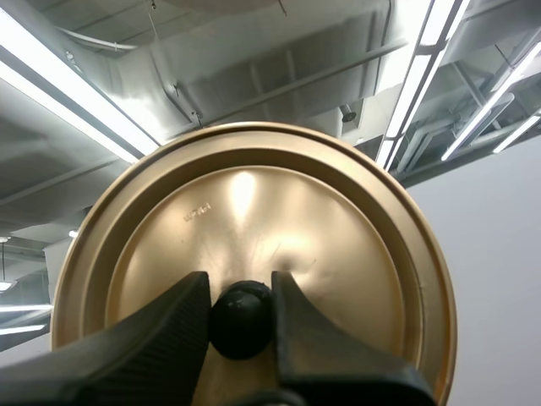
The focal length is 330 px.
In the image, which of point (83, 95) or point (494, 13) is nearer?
point (83, 95)

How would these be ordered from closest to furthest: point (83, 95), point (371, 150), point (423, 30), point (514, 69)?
point (83, 95) < point (423, 30) < point (514, 69) < point (371, 150)

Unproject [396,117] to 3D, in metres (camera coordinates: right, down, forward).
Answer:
(0.966, -0.675, 2.631)

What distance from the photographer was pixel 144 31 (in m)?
2.263

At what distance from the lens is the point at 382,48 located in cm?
197.0

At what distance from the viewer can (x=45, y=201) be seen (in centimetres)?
234.0

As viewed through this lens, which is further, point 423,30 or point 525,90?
point 525,90

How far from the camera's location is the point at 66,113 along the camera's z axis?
4.892 feet

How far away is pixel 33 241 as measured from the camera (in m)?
3.708

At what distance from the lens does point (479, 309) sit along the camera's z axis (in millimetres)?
357

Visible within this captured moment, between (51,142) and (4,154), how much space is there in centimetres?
27.1

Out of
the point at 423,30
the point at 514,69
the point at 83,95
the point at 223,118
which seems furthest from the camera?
the point at 514,69

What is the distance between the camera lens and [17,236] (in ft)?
11.341

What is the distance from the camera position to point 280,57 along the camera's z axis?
1.830 m

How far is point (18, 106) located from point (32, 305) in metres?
3.241

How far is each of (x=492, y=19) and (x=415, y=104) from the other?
2.147 ft

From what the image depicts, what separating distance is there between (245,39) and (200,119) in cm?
62.0

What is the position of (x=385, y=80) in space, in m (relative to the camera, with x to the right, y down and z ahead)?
(0.760, -0.843, 2.275)

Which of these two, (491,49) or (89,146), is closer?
(89,146)

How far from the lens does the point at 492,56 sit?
322.6 cm

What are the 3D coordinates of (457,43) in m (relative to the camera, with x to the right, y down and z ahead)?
(1.186, -1.038, 2.130)

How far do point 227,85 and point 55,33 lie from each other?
2.835 ft

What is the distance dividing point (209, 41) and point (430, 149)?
143.60 inches
